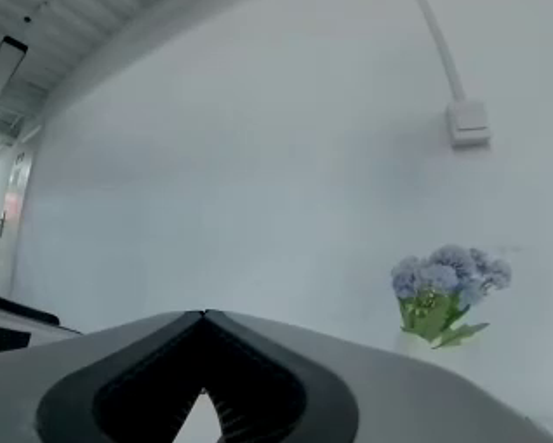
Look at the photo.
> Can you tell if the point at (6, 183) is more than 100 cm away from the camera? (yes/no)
Yes.
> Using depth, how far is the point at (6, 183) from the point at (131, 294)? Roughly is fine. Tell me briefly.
I'd say 283 cm.
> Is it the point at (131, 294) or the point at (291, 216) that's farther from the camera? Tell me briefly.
It's the point at (131, 294).
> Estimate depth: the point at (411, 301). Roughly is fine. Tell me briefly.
I'd say 34 cm.
